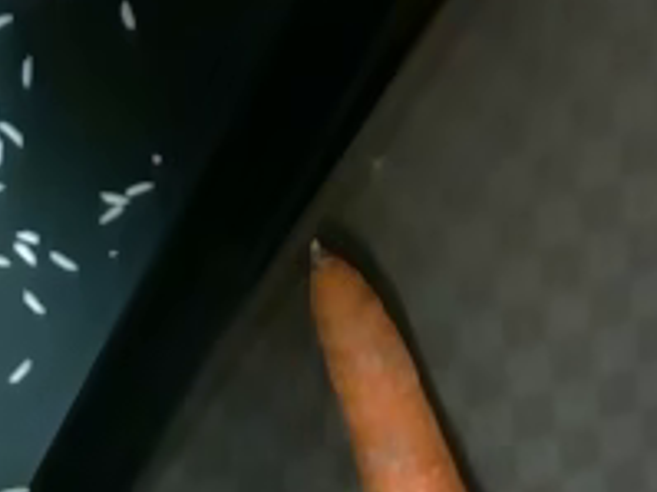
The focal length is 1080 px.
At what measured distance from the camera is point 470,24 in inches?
10.41

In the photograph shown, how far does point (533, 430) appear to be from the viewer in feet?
0.939

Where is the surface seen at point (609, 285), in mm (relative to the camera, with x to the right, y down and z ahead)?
(71, 11, 288)

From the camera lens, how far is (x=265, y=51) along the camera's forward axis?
24.6cm

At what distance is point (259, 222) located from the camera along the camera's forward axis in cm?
22.9

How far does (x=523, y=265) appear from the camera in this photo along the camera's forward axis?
0.913 feet

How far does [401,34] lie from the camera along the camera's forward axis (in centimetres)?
25.8

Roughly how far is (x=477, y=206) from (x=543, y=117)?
2.7 cm

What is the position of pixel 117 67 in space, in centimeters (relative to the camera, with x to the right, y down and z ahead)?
(-4.7, -3.9, 23.6)

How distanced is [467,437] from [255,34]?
115 millimetres

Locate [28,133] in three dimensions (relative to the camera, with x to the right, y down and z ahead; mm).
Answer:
(-66, -25, 231)

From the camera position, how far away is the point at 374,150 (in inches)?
10.24

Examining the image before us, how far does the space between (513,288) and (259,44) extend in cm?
9.0

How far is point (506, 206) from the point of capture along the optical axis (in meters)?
0.274

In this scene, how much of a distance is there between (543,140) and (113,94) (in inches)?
4.23

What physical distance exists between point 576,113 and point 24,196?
0.449ft

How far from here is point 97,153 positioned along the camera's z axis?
0.237m
